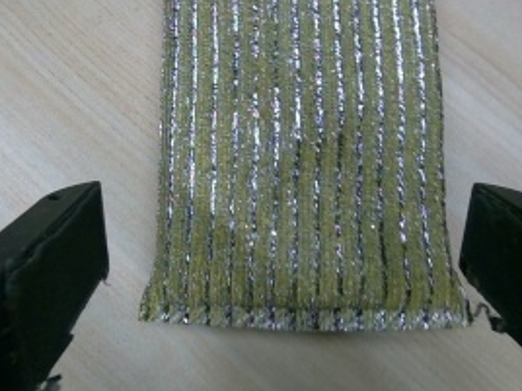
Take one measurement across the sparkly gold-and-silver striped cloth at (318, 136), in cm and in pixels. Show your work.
Real size: about 9.2 cm
Edges: (162, 136), (441, 136)
Size in pixels = 441 - 162 = 279 px
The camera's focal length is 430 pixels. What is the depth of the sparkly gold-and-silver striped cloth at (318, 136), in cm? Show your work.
Depth = focal length * real size / size in pixels = 430 * 9.2 / 279 = 14.2 cm
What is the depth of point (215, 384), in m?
0.132
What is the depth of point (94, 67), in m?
0.149
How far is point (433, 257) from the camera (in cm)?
13.0
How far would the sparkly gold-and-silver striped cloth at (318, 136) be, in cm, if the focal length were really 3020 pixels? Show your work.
Depth = focal length * real size / size in pixels = 3020 * 9.2 / 279 = 99.6 cm
